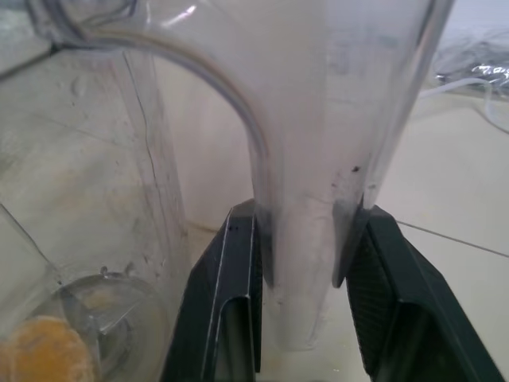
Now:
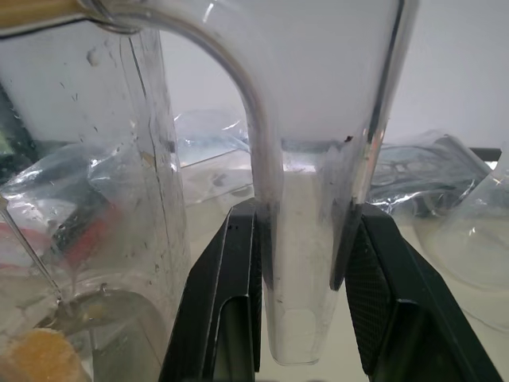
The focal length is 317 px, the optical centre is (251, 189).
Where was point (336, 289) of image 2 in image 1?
on the gripper
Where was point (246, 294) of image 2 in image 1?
on the gripper
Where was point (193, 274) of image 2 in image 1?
on the gripper
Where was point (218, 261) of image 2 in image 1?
on the gripper
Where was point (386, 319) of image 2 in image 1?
on the gripper
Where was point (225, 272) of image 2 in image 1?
on the gripper
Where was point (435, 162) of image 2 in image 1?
out of view
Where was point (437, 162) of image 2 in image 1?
out of view
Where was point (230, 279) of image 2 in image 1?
on the gripper
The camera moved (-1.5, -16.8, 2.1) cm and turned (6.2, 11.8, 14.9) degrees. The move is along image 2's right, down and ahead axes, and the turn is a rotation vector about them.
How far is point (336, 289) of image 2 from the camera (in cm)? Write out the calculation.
Same point in image 1: it moves with the camera, so can't triangulate
Depth by eye ≈ 8.9 cm
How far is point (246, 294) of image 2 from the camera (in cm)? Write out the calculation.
Same point in image 1: it moves with the camera, so can't triangulate
Depth by eye ≈ 6.0 cm
